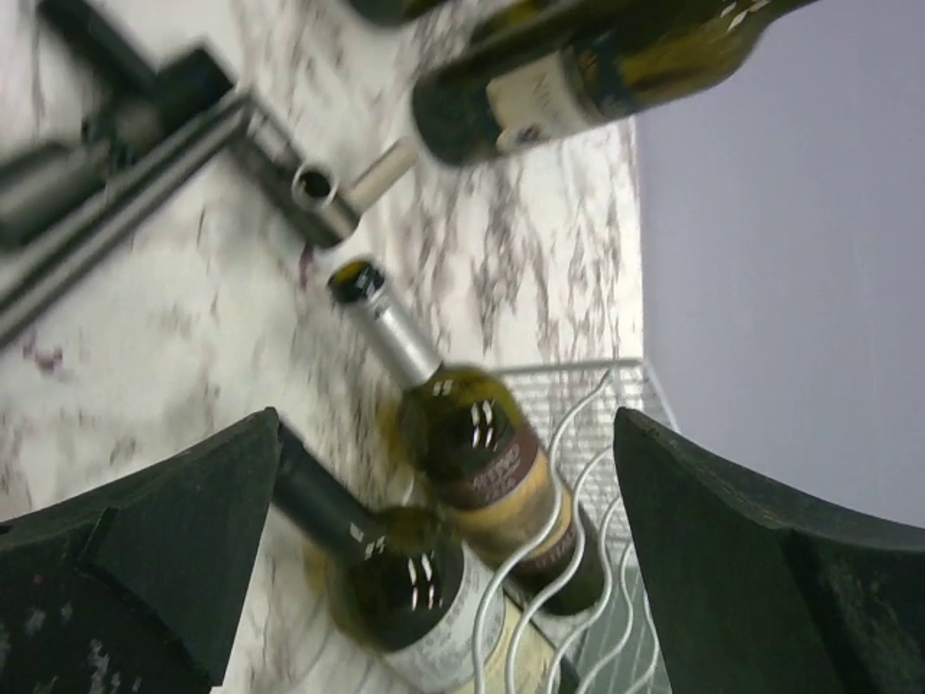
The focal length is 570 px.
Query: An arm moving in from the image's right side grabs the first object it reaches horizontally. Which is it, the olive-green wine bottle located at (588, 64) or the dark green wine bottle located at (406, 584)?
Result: the olive-green wine bottle
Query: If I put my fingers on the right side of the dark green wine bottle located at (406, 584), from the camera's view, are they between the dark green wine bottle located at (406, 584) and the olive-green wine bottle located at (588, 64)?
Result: yes
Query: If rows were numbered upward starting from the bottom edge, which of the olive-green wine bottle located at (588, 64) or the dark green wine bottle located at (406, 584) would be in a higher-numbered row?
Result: the olive-green wine bottle
